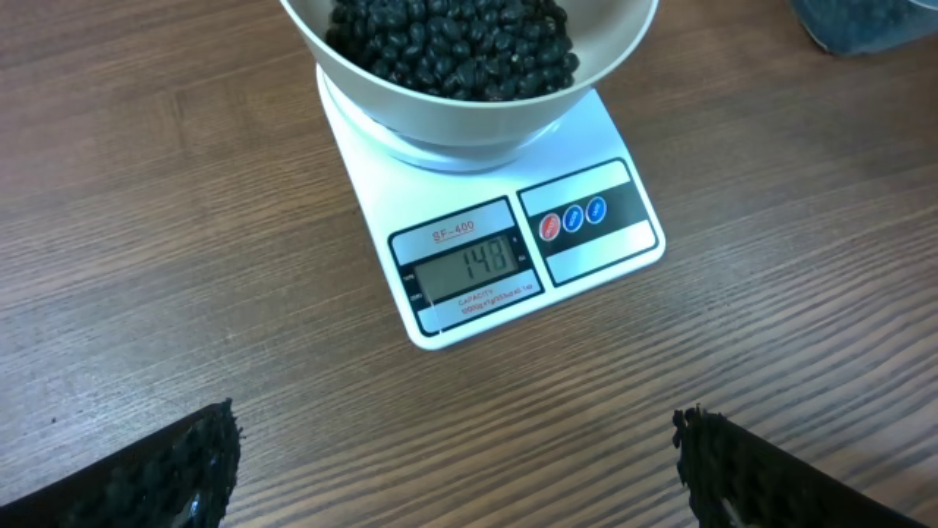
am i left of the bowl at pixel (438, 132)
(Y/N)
N
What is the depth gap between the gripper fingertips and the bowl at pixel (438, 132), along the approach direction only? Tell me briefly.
Roughly 13.1 centimeters.
